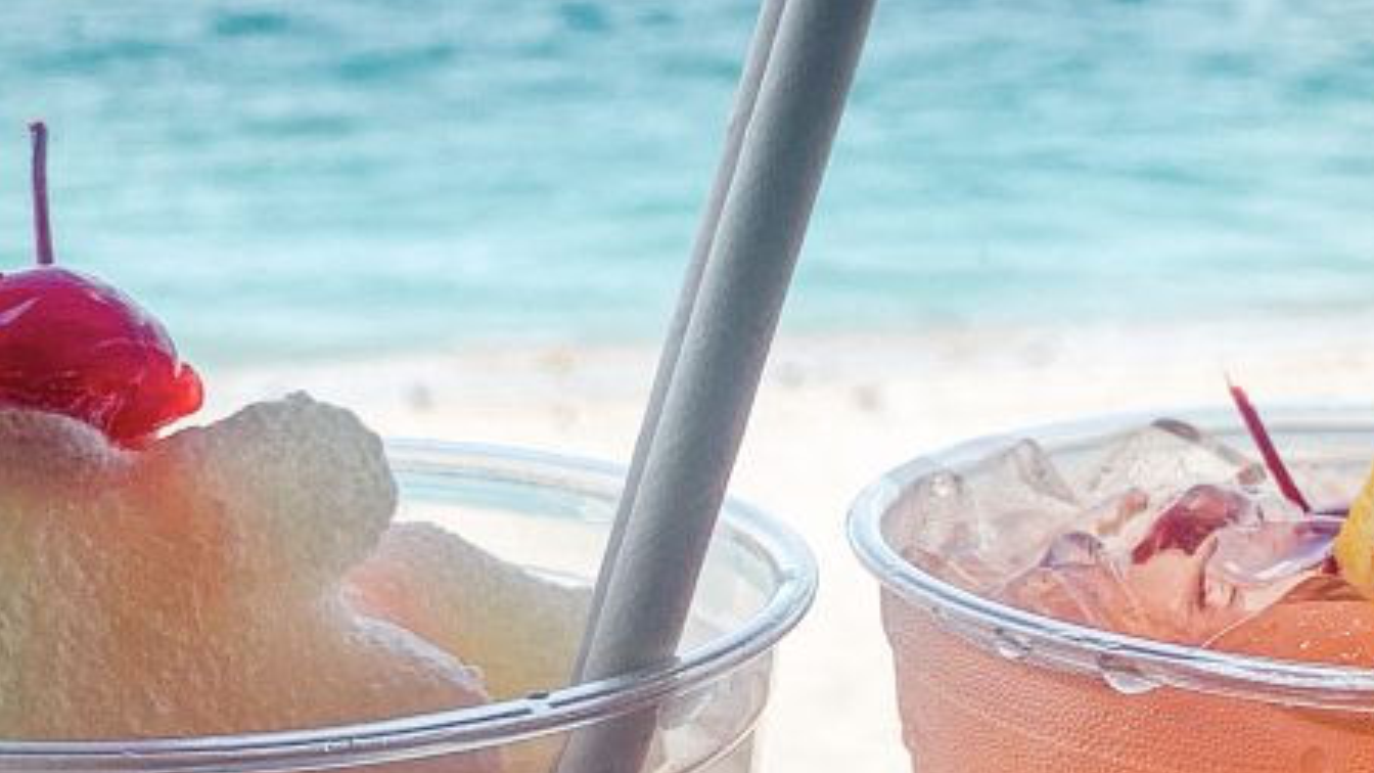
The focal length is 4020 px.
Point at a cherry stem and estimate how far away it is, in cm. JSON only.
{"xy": [41, 197], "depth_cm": 34.4}
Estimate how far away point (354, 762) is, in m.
0.283
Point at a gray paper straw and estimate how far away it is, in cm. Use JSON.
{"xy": [768, 210], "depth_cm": 30.0}
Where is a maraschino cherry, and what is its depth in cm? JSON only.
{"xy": [59, 342], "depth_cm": 30.6}
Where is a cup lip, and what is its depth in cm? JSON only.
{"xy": [240, 743], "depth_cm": 28.0}
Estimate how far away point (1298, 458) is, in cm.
39.2
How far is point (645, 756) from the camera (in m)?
0.302
